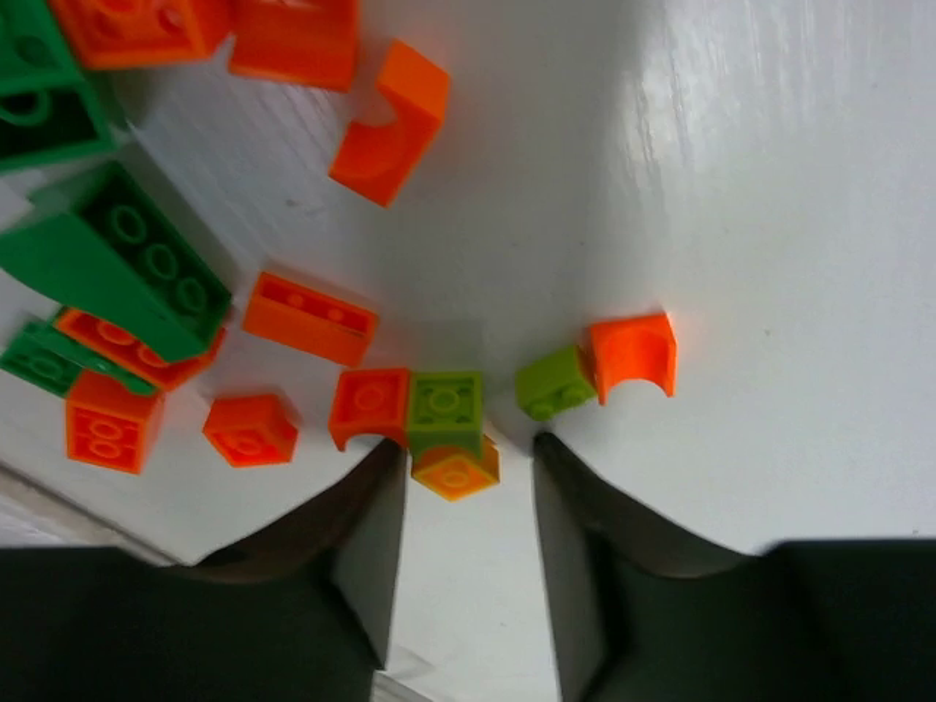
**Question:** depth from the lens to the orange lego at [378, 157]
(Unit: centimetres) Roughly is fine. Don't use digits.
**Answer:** Eight centimetres.

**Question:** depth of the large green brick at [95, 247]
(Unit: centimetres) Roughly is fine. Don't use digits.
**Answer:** Nine centimetres.

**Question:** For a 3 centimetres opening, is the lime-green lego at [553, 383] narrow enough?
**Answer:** Yep.

